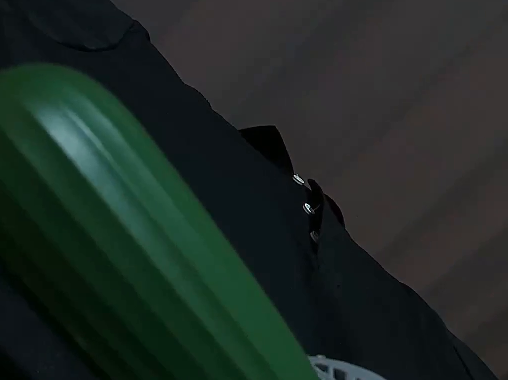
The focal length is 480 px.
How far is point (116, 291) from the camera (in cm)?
7.1
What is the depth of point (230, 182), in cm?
29.8
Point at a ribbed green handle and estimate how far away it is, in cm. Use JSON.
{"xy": [58, 176], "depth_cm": 6.6}
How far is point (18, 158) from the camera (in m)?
0.06
